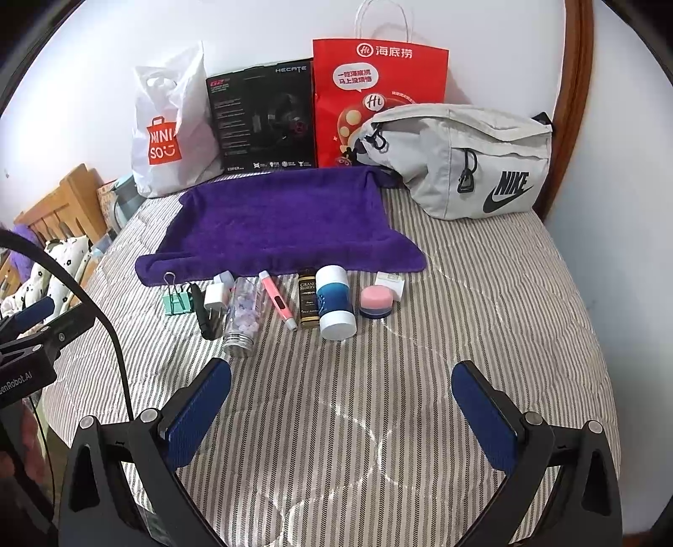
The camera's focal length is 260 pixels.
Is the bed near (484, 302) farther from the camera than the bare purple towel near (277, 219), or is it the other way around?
the bare purple towel
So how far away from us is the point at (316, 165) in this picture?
around 48.7 cm
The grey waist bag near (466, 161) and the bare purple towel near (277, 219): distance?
around 29.8 cm
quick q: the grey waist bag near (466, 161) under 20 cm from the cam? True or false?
false
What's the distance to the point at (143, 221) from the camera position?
around 42.7 cm
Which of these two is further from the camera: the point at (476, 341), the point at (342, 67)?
the point at (342, 67)
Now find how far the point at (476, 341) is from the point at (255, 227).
around 34.3 cm
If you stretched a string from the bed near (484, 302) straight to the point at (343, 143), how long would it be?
around 35.9 cm
